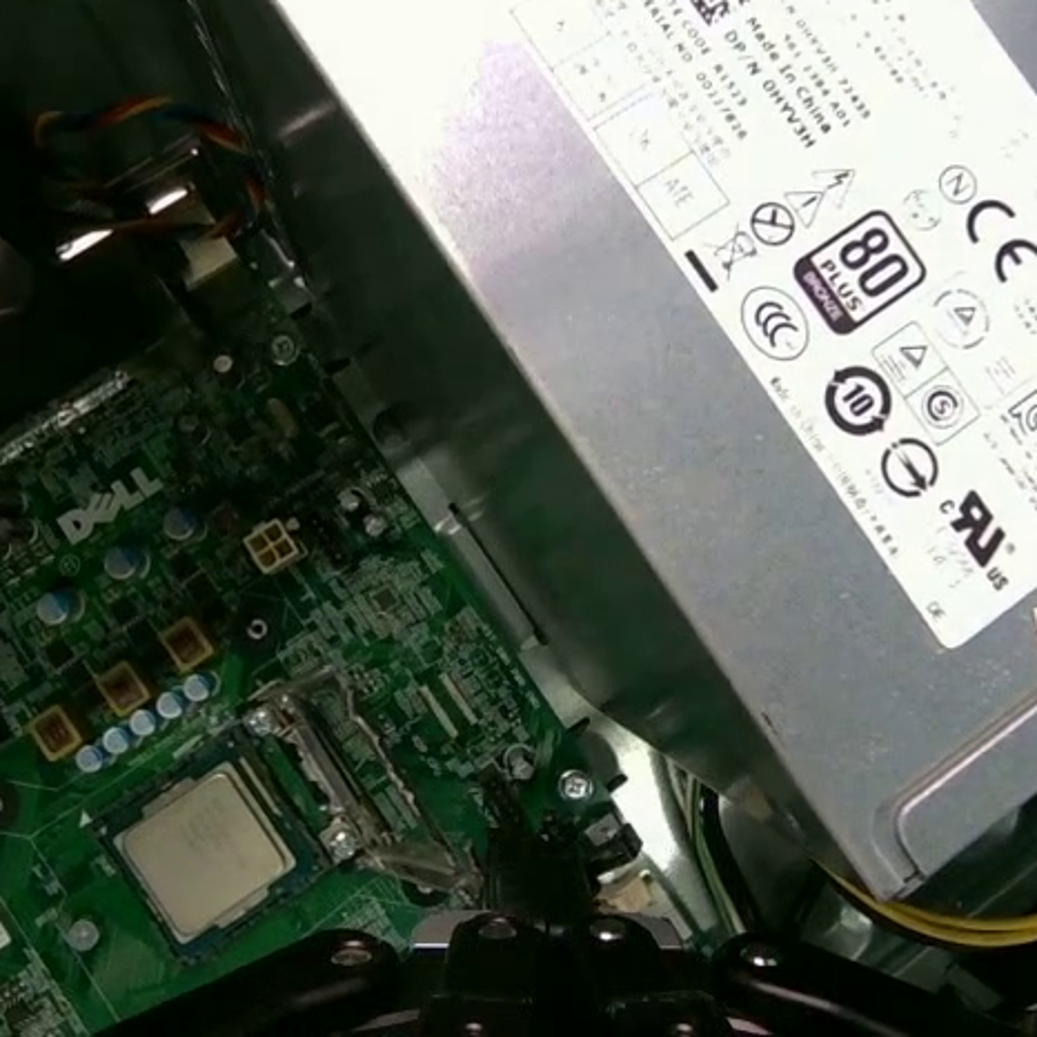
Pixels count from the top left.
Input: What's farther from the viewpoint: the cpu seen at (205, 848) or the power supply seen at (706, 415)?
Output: My answer is the cpu.
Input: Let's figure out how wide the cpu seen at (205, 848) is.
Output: About 3.2 cm.
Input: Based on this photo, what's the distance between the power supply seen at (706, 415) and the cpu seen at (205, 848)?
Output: Around 16.9 cm, point to point.
